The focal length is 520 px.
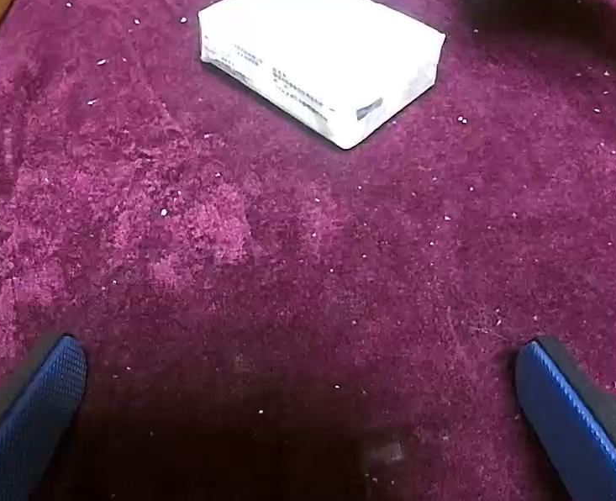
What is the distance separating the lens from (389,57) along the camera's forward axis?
156 mm

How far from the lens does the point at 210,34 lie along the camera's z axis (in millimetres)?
169

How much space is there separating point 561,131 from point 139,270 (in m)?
0.150

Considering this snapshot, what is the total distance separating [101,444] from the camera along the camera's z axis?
10.2cm

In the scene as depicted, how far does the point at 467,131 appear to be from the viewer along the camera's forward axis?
0.166 m

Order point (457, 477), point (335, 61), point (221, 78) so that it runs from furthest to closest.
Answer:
point (221, 78), point (335, 61), point (457, 477)

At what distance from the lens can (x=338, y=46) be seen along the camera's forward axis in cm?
15.8

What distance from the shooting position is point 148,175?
0.151 meters

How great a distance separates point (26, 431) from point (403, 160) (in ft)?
0.419

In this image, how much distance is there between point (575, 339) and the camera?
0.120 m

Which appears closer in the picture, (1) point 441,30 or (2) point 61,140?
(2) point 61,140

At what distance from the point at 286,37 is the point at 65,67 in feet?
0.314

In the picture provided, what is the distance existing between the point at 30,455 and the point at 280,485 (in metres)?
0.050

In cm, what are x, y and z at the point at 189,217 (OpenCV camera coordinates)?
(-3.3, -0.9, 14.1)

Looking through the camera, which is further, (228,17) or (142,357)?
(228,17)

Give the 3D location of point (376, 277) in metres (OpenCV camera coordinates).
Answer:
(0.018, 0.007, 0.131)

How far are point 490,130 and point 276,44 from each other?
7.9cm

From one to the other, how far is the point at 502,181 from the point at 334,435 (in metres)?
0.094

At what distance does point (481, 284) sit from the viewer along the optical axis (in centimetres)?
13.0

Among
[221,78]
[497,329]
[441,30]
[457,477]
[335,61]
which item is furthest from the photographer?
[441,30]

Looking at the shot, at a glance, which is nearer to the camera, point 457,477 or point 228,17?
point 457,477

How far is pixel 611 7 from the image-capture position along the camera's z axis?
24.0cm

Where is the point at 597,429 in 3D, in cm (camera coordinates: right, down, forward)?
(5.0, 3.3, 7.6)
